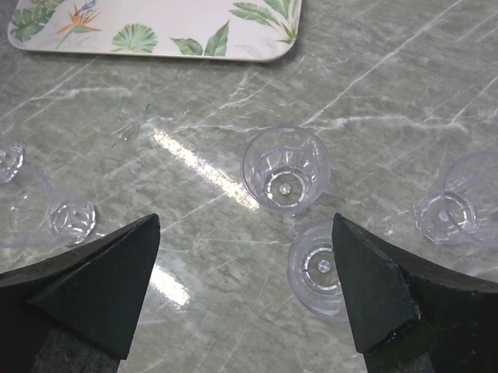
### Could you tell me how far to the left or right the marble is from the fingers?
Laterally, the marble lies away from the gripper tips by 18.1 cm to the right.

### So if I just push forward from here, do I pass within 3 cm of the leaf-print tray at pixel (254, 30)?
Nope.

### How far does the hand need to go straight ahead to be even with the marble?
Projected onto the approach axis, the distance from the fingertips to the marble comes to 27.8 cm.

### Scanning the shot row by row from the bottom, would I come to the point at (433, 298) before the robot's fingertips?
Yep.

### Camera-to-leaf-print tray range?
The distance between the camera and the leaf-print tray comes out to 43.2 cm.

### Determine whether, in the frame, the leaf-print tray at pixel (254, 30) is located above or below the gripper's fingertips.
In the frame, the leaf-print tray at pixel (254, 30) is above the gripper's fingertips.

